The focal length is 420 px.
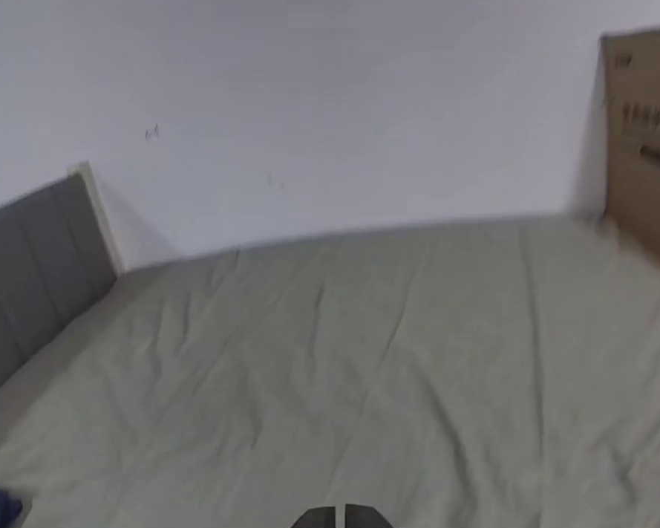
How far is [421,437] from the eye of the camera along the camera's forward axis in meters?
0.429

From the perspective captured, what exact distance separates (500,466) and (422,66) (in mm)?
948

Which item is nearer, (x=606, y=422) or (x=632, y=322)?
(x=606, y=422)

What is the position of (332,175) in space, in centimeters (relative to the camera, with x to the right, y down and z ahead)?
(0.6, -24.0, 113.2)

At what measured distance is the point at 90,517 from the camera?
1.234 ft

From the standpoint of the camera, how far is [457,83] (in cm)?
99.9

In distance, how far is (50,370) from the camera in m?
0.740

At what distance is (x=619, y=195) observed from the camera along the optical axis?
946 mm

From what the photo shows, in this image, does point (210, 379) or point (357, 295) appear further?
point (357, 295)

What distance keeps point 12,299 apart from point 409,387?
0.921m

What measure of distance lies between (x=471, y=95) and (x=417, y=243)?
0.422 m

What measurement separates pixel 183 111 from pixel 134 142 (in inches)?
7.29

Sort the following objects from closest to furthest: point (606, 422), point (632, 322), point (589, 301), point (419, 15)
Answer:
1. point (606, 422)
2. point (632, 322)
3. point (589, 301)
4. point (419, 15)

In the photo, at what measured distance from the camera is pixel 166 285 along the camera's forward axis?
3.432 ft

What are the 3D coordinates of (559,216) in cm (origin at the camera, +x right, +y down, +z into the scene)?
(62.1, -14.9, 104.6)

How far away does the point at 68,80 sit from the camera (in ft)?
3.581

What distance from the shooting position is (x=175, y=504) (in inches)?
15.30

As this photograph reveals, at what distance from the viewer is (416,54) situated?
0.987 metres

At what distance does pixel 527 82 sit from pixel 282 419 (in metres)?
1.001

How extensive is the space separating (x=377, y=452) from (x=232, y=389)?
0.248 m

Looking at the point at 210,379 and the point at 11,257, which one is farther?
the point at 11,257

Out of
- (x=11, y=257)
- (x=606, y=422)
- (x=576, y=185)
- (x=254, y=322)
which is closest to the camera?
(x=606, y=422)

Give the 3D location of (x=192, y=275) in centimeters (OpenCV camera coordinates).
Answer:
(-36.1, 2.4, 107.6)
